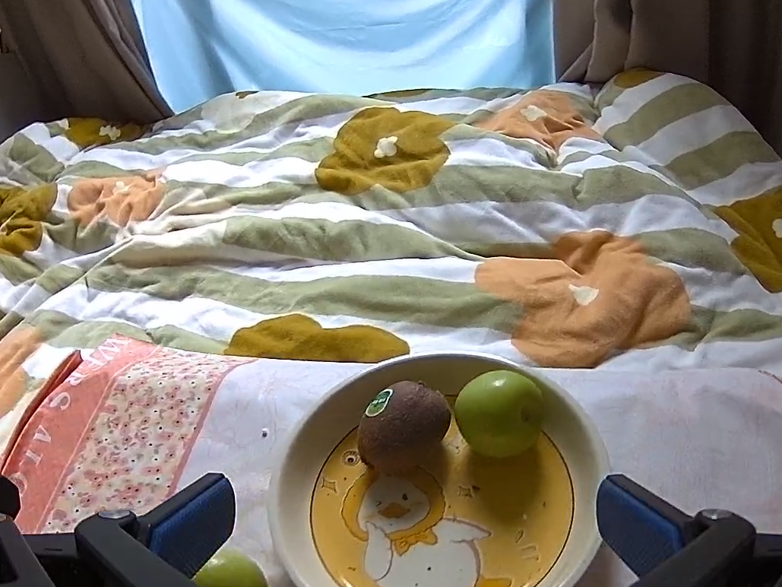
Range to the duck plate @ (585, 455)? 32.1 centimeters
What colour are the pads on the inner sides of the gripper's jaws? Dark blue
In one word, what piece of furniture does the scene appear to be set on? Bed
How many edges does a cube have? A cube has twelve edges.
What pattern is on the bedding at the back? Large flowers over stripes
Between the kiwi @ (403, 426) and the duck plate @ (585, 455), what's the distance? 11.0 centimeters
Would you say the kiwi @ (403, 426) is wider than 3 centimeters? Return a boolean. True
